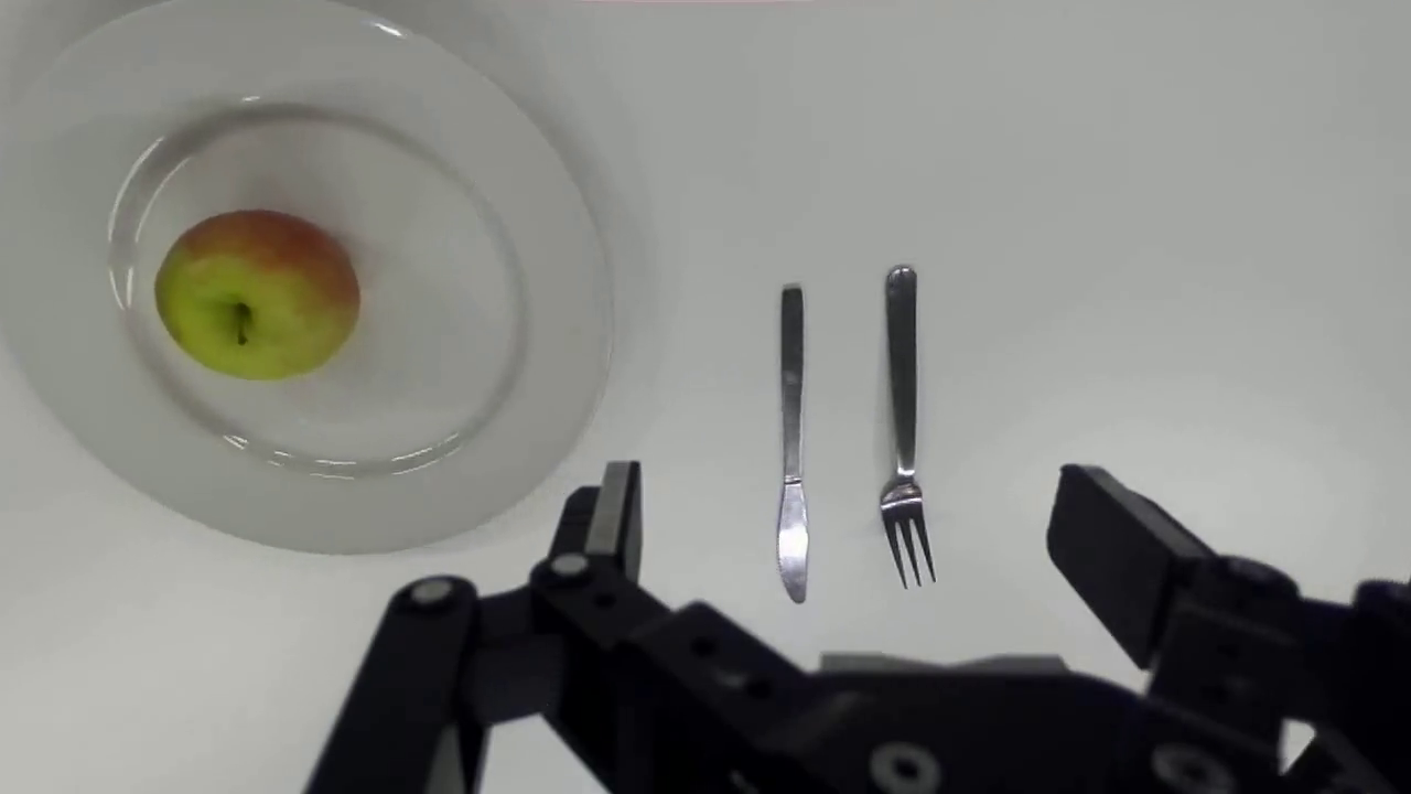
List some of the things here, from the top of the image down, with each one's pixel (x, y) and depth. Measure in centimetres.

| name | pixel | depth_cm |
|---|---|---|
| red and green apple | [260, 294] | 28.0 |
| white plate | [475, 361] | 36.7 |
| silver fork | [902, 500] | 43.5 |
| silver knife | [792, 522] | 43.6 |

